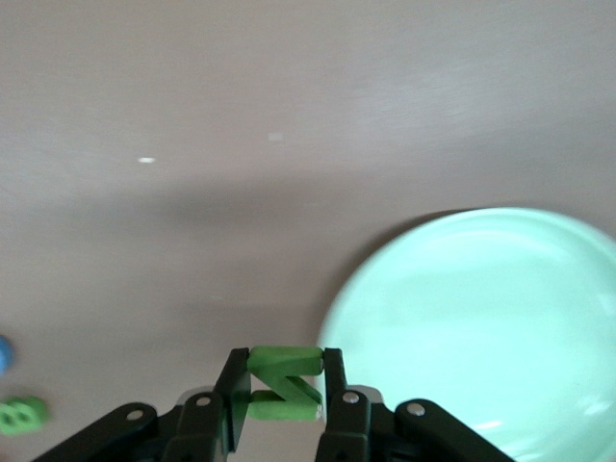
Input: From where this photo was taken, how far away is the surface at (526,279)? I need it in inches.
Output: 9.0 in
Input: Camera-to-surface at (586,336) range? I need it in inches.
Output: 9.3 in
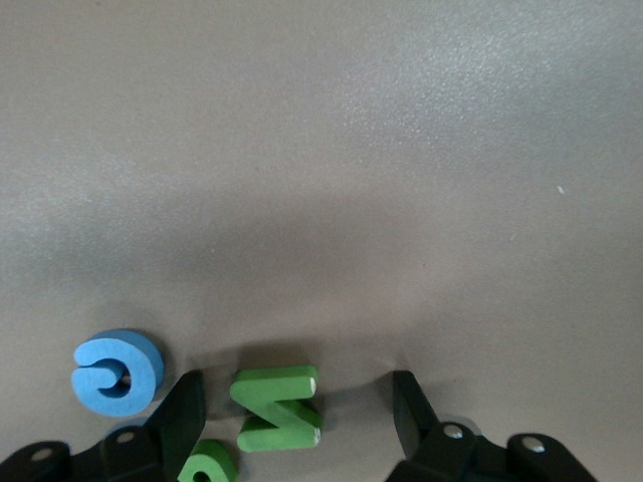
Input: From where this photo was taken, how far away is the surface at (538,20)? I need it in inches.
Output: 4.9 in
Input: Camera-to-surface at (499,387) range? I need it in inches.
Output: 5.8 in
